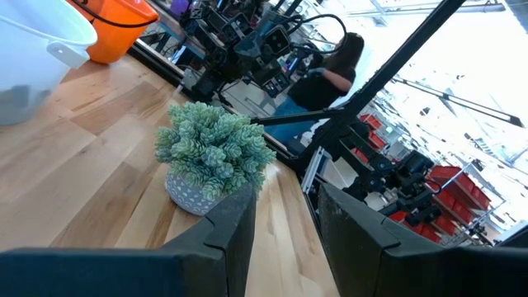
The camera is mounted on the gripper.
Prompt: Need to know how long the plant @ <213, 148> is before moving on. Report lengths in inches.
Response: Roughly 5.5 inches.

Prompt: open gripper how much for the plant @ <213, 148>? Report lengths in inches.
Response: Roughly 3.6 inches.

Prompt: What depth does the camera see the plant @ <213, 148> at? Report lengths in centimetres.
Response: Roughly 29.8 centimetres.

